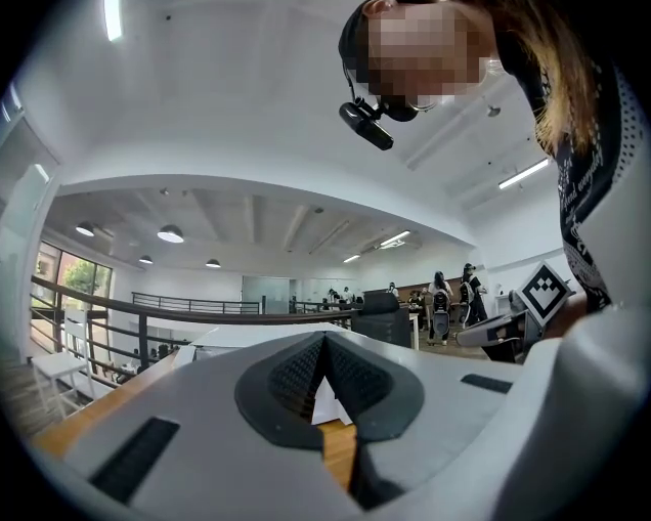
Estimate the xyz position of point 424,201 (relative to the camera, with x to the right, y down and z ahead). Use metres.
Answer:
(1.775, -1.063, 2.417)

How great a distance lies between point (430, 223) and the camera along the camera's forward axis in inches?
90.14

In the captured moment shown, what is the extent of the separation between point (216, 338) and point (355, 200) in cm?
173.3

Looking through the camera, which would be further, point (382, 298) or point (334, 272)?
point (334, 272)

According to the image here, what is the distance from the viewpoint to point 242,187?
4.248 ft

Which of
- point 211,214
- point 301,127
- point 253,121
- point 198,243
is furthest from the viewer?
point 198,243

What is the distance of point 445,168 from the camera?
2580 millimetres

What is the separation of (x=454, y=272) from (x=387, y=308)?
4031mm

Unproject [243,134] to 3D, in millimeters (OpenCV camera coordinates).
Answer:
(-905, -1394, 1301)

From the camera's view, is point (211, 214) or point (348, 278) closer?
point (211, 214)

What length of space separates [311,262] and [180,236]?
4.307 meters

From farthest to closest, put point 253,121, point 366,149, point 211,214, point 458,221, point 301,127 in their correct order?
point 211,214 → point 458,221 → point 366,149 → point 301,127 → point 253,121

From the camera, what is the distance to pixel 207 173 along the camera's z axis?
107.3 cm

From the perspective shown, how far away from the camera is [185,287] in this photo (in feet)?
14.332

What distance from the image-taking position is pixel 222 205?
3688mm

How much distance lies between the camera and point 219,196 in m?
3.322

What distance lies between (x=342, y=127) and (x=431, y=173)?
2.205 metres

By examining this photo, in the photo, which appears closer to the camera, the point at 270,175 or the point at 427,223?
the point at 270,175

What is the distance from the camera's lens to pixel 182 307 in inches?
164.25

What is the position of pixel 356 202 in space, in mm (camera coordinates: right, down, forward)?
(354, -660, 1671)

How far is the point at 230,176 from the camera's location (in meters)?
1.157

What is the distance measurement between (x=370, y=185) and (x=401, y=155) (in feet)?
5.021

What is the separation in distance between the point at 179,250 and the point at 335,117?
6.319 m
